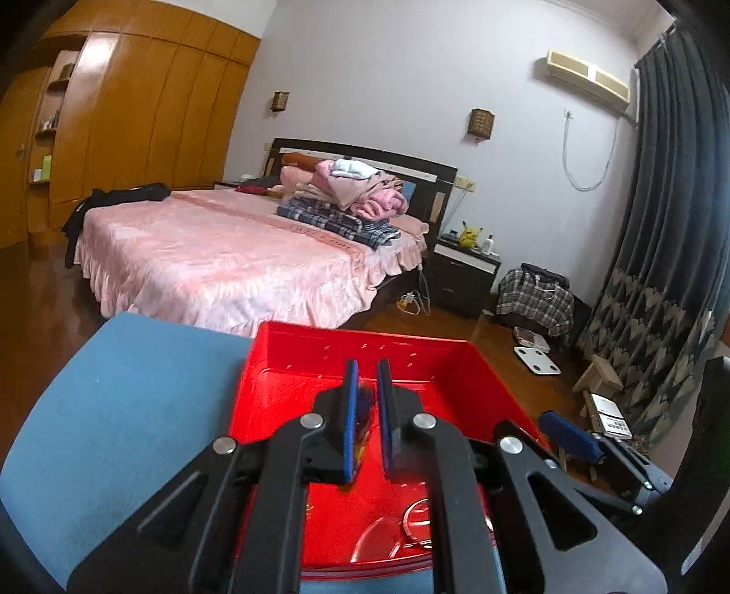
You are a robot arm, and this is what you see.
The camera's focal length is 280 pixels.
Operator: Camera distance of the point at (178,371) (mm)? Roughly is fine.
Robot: 253 millimetres
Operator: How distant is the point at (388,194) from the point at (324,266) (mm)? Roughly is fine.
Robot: 552 millimetres
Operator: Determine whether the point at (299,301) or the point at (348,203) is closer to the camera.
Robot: The point at (299,301)
